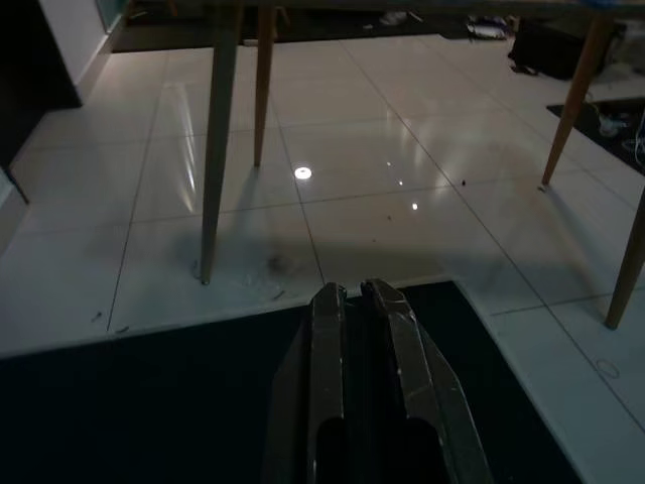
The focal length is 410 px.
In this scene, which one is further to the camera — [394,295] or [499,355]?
[499,355]

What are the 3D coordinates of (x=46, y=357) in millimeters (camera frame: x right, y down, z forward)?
(-625, 259, 909)

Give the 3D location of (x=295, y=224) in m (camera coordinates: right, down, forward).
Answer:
(-0.094, -0.052, 1.254)

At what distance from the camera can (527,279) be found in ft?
3.659

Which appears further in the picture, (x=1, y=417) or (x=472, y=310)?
(x=472, y=310)

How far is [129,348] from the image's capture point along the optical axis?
93.0 centimetres

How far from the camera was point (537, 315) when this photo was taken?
1.033 metres

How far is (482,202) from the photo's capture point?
1.358 m

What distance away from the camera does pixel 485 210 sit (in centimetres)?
132.7

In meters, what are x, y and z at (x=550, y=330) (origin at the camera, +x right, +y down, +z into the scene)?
(0.551, 0.218, 1.003)

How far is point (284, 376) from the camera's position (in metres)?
0.082

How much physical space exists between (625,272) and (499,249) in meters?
0.317

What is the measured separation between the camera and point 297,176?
1437 millimetres

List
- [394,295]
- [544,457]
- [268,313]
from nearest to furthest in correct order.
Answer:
[394,295], [544,457], [268,313]

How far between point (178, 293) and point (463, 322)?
71.7cm

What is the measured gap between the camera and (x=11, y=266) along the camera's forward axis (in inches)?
43.30

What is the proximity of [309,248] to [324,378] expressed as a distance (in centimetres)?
110.8

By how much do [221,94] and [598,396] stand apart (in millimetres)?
1026

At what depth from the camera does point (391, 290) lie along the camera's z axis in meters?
0.139

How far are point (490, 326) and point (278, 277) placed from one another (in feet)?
1.799

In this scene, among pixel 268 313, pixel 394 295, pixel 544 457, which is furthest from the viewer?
pixel 268 313

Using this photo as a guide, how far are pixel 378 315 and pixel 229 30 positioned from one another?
793mm
